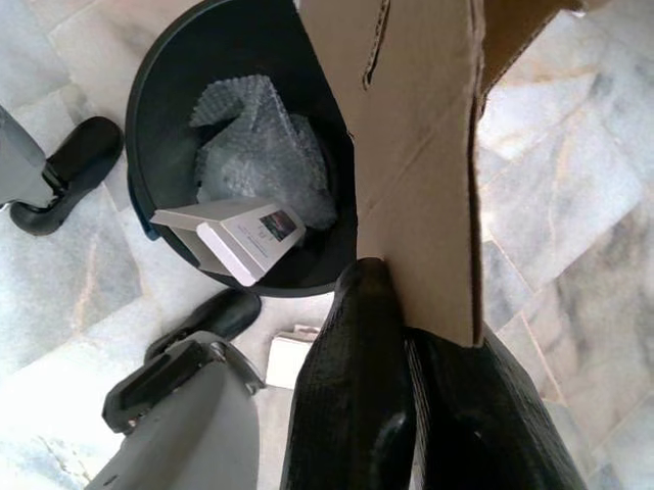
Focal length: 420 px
So how far away from us is the bin at pixel (164, 92) in this picture? Tell me briefly.
=> Approximately 15.6 in.
Measure the spot at pixel (584, 101) to the bin at pixel (164, 92), straight line. Tell me briefly.
=> Just about 29.9 in.
Say the depth of the spot at pixel (207, 254). Tell me briefly.
=> I'd say 14.0 in.
what's the real distance the spot at pixel (20, 362) to the spot at pixel (100, 240)
Tell me briefly.
=> Around 8.2 in.
Can you tell how far the spot at pixel (584, 101) is from the camera? Tell me briefly.
=> 30.7 in.
Determine whether the spot at pixel (626, 225) is positioned farther from the camera than the spot at pixel (247, 405).
=> Yes.
I want to know how far the spot at pixel (100, 240) is from the camera. Tell me briefly.
=> Looks like 24.3 in.
